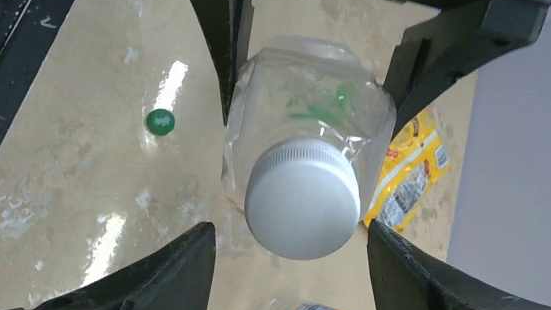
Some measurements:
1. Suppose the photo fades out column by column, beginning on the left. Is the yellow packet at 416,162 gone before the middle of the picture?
no
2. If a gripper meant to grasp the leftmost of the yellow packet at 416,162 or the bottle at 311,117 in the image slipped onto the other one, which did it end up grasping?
the yellow packet
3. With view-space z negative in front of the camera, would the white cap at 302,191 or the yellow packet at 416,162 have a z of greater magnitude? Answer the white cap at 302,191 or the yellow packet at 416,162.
the yellow packet
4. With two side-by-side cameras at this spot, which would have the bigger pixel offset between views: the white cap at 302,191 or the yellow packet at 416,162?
the white cap
